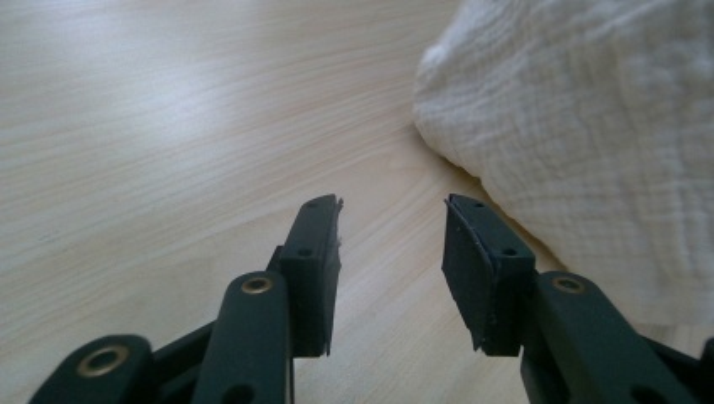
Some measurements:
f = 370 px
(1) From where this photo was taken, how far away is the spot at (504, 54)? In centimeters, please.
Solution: Approximately 18.1 cm.
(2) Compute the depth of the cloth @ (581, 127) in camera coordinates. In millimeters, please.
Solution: It's about 160 mm away.
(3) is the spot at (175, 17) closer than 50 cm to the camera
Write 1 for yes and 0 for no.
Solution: 1
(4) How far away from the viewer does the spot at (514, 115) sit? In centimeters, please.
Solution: Roughly 18.2 cm.
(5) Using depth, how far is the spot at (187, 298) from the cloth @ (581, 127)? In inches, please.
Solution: That's roughly 7.2 in.
